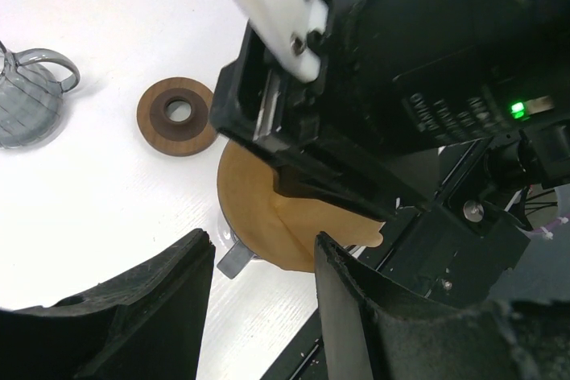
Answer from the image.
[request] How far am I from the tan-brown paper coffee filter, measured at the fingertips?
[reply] Approx. 5.0 cm.
